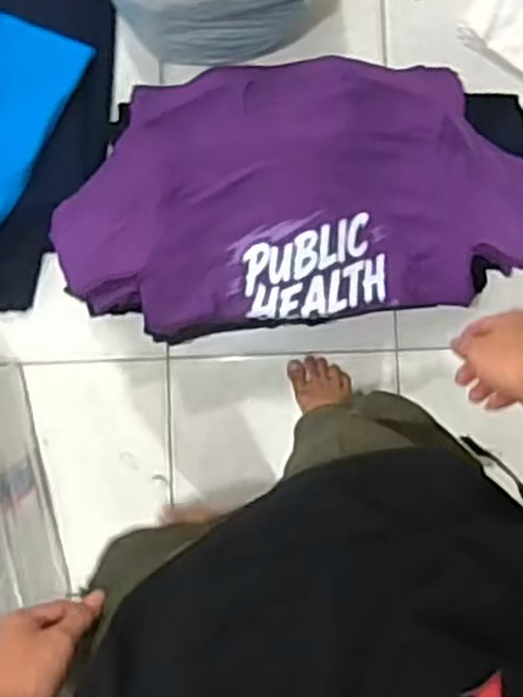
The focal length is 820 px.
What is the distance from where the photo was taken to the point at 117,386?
1.421 m

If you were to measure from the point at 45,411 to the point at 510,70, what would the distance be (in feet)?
3.196

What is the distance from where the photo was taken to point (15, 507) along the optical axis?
127.3cm

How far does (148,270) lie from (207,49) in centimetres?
37.4

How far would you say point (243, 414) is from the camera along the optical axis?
1.412 m

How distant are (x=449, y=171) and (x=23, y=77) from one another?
2.275 ft

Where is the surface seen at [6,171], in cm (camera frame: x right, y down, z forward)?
(-41.0, -29.1, 131.8)

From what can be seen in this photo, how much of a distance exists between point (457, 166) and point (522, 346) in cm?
57.6

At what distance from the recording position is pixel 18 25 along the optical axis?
1274 mm

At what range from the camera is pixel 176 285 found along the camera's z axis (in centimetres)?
120.6

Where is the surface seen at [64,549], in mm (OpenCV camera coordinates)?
(-323, 324, 1425)

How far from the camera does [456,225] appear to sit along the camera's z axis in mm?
1195

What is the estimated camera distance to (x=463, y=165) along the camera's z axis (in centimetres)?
117.9

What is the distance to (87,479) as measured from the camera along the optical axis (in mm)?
1432

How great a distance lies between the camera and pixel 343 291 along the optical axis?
117.9 cm

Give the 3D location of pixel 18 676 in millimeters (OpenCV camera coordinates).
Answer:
(-173, 232, 634)

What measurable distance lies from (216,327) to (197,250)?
0.125 metres
